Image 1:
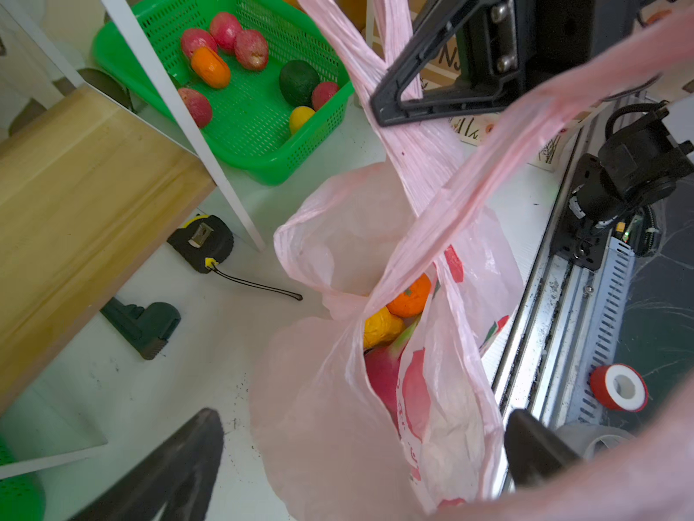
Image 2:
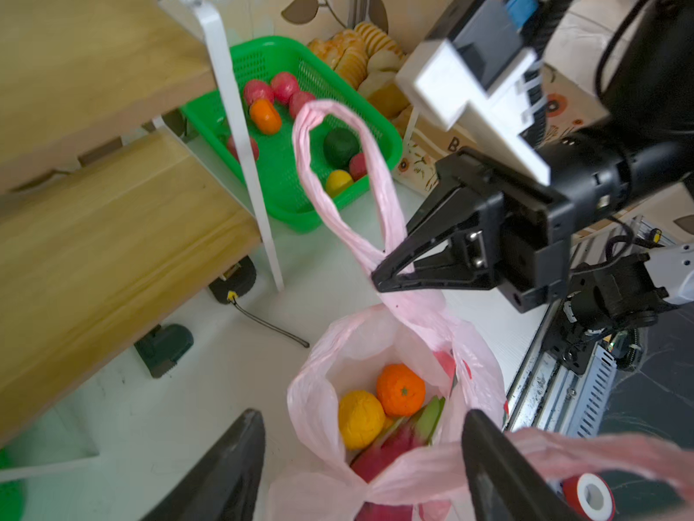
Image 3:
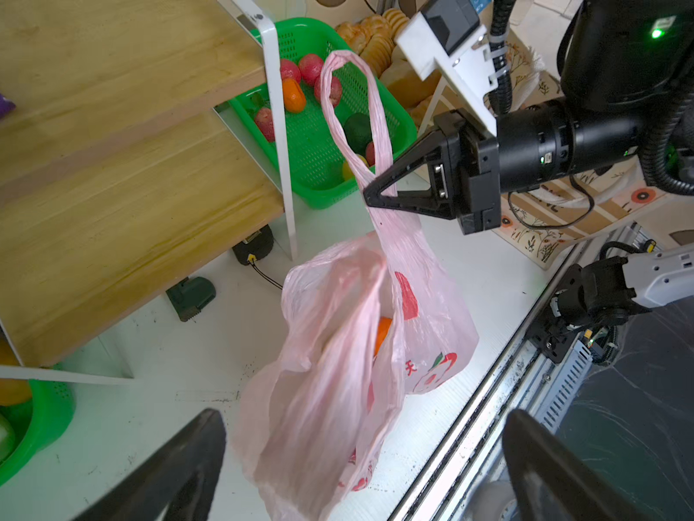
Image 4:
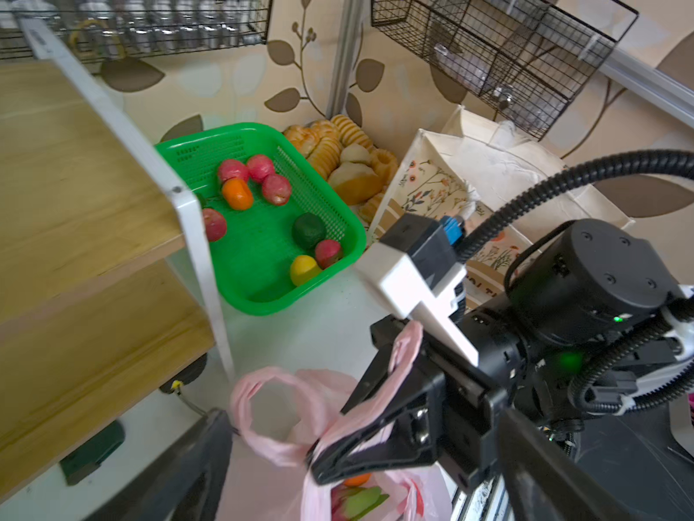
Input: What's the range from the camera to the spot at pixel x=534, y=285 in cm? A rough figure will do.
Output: 18
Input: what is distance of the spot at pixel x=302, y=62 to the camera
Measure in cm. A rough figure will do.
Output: 67
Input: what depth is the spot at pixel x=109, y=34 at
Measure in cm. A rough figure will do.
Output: 28
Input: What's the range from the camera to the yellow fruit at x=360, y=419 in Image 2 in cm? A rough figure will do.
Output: 32
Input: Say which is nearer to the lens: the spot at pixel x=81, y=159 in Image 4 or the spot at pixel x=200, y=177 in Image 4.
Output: spot at pixel x=81, y=159 in Image 4
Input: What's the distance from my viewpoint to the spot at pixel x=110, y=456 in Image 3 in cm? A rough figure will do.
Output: 40
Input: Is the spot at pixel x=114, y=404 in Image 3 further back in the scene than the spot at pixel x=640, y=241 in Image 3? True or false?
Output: False.
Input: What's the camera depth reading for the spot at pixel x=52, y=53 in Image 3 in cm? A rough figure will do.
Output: 20
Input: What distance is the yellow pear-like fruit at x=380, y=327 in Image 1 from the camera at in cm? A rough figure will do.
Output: 34
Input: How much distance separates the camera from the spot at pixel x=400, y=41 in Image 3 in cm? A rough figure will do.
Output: 18
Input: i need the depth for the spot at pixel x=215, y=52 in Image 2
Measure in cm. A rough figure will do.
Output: 17
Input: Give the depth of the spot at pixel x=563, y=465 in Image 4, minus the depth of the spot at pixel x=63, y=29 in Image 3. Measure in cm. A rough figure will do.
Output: -14
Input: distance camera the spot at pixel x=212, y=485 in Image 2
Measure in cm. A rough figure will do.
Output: 7
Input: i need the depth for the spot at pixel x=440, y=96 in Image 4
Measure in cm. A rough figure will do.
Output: 65
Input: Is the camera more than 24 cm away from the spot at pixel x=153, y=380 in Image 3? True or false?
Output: True.
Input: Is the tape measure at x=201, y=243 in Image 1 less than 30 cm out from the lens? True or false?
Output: False.
